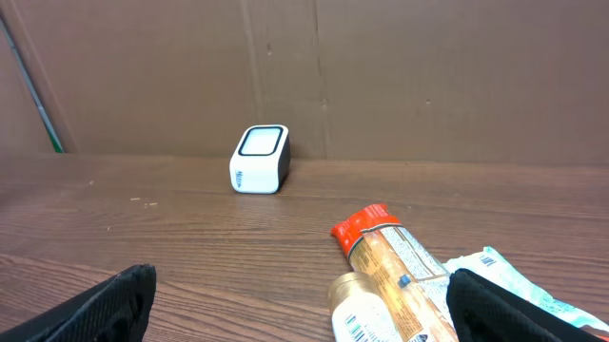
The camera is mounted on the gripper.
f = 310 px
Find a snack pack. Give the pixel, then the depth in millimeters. (390, 261), 300mm
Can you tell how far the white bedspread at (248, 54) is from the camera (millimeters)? no white bedspread in view
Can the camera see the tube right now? yes
